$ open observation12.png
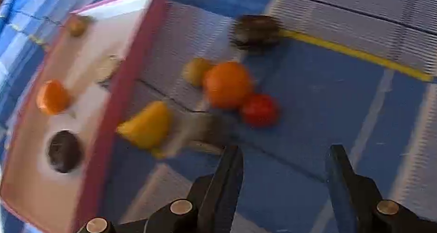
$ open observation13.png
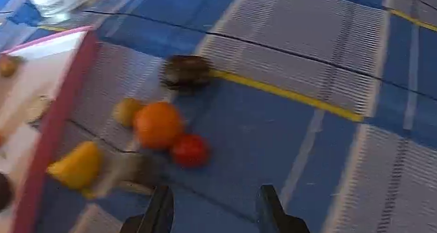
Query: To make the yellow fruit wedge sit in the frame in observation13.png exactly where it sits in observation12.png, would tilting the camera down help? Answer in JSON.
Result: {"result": "yes"}
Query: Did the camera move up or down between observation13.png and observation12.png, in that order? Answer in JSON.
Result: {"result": "down"}
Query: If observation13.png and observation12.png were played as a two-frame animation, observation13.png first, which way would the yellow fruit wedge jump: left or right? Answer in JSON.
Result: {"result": "right"}
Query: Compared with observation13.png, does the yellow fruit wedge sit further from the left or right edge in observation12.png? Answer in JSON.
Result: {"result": "left"}
